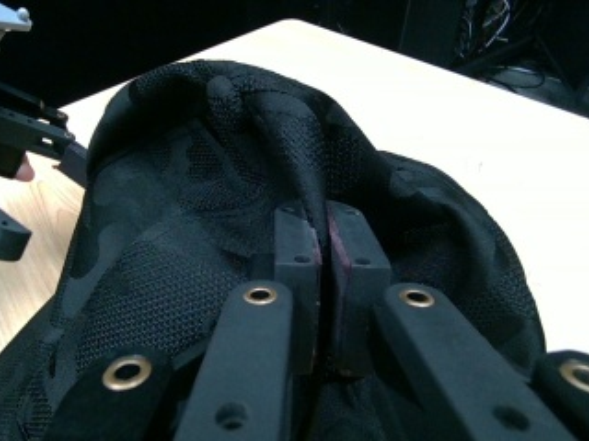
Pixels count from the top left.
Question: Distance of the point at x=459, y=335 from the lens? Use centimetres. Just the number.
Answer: 6.3

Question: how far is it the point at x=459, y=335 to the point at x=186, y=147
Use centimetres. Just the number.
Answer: 10.4

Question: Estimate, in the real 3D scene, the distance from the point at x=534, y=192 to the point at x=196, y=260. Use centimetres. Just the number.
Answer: 35.1

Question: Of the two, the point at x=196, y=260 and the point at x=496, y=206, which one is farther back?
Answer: point at x=496, y=206

